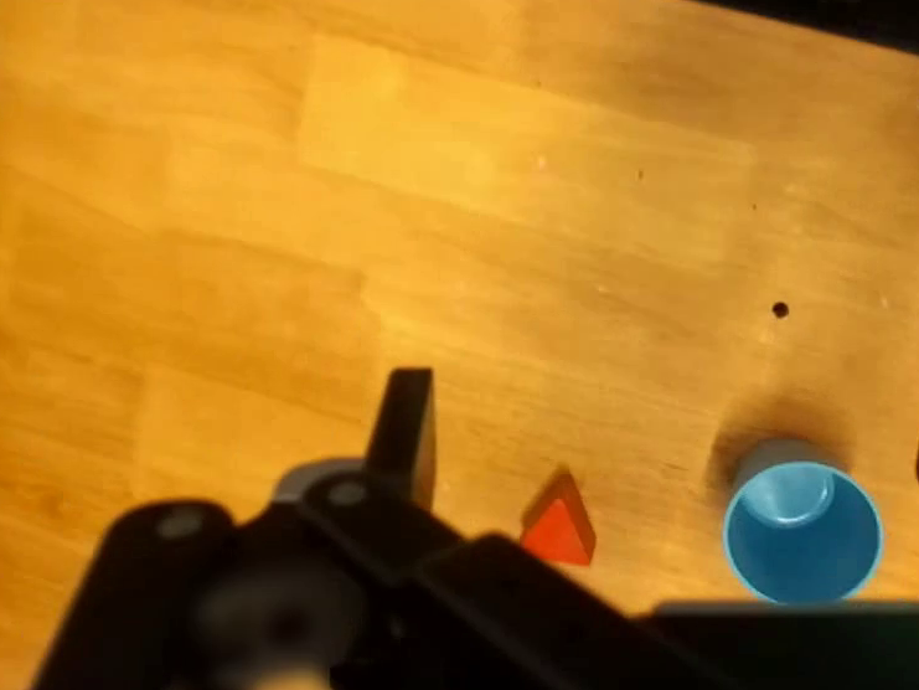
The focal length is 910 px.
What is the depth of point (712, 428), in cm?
54.5
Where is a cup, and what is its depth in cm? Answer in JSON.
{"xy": [803, 534], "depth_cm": 52.5}
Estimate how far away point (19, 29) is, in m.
0.582
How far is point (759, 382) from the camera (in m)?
0.535
